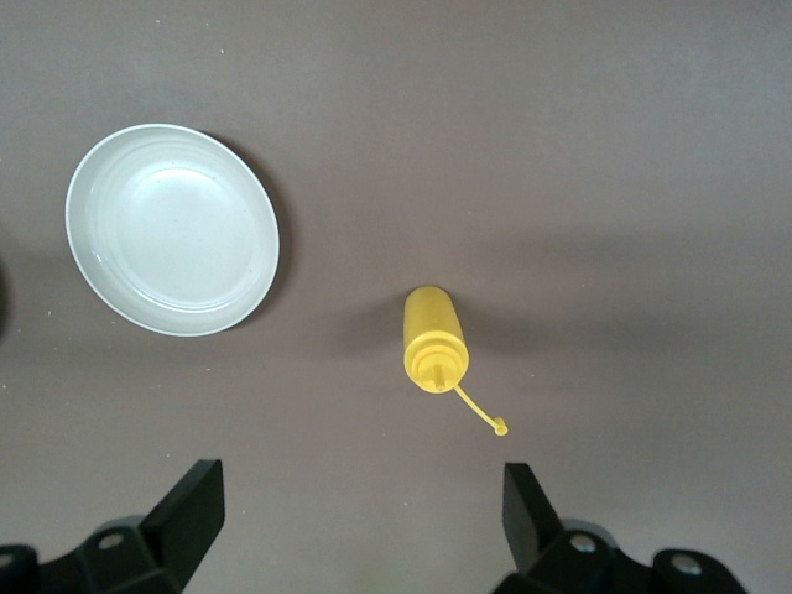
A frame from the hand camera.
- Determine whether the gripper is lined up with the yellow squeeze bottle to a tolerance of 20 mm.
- no
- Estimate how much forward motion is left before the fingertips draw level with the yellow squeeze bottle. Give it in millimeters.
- 177 mm
